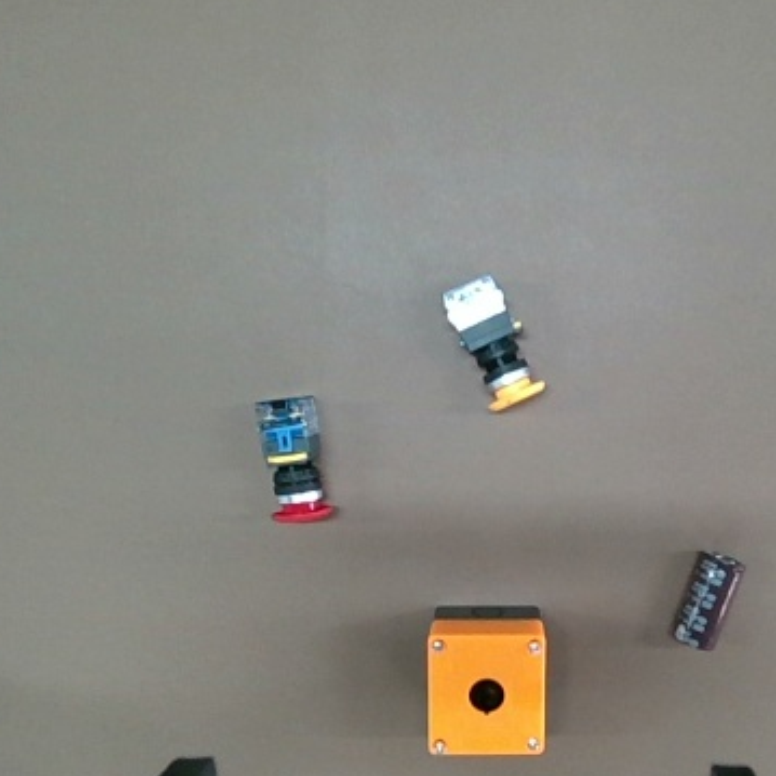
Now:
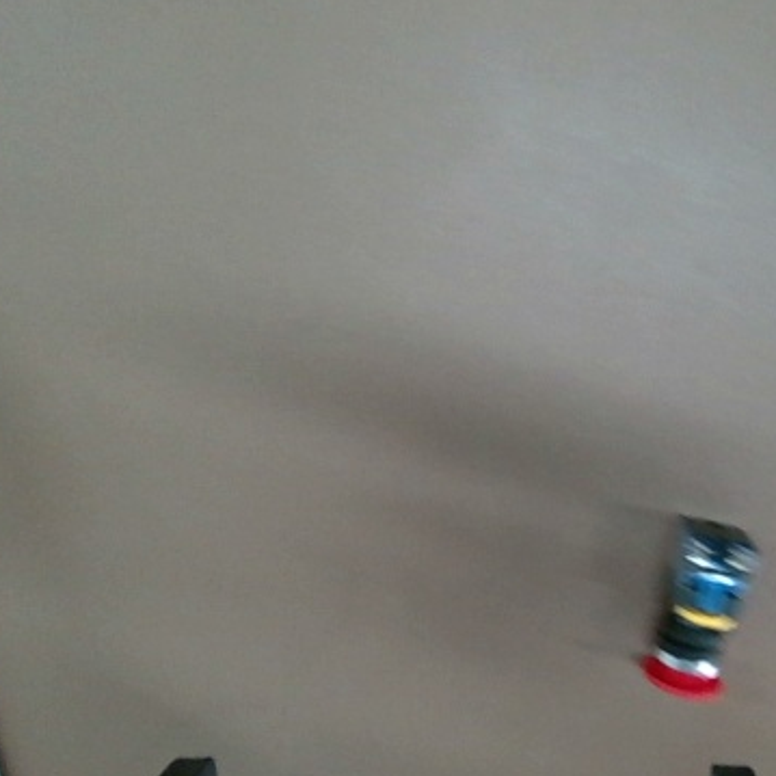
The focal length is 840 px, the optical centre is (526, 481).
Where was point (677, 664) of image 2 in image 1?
[290, 501]
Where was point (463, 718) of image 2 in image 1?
[179, 604]
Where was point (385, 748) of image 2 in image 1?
[133, 648]
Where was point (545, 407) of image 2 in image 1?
[147, 356]
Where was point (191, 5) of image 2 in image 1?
out of view
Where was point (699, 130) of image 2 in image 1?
[174, 138]
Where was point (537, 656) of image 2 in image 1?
[212, 538]
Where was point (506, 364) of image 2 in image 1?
[110, 335]
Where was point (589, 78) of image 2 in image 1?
[90, 128]
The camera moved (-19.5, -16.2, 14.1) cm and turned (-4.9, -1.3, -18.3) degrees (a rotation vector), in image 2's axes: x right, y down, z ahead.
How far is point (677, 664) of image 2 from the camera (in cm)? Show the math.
Same point in image 1: (290, 501)
Lens distortion: small
Without the rotation = (290, 501) rotated by (4.9, 1.3, 18.3) degrees = (326, 358)
Parallax in x = 326 − 677 = -351 px
Pixels from centre = 326 − 526 = -200 px
Depth = (focal length × move right − pixels from centre × move ahead) / parallax = (840 × (-19.5) − (-200) × 14.1) / (-351) = (-16380 − (-2820)) / (-351) = -13560 / (-351) = 38.6 cm
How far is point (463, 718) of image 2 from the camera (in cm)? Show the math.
Same point in image 1: (179, 604)
Lens distortion: small
Without the rotation = (179, 604) rotated by (4.9, 1.3, 18.3) degrees = (192, 421)
Parallax in y = 421 − 718 = -297 px
Pixels from centre = 421 − 481 = -60 px
Depth = (focal length × move down − pixels from centre × move ahead) / parallax = (840 × (-16.2) − (-60) × 14.1) / (-297) = (-13608 − (-846)) / (-297) = -12762 / (-297) = 43.0 cm
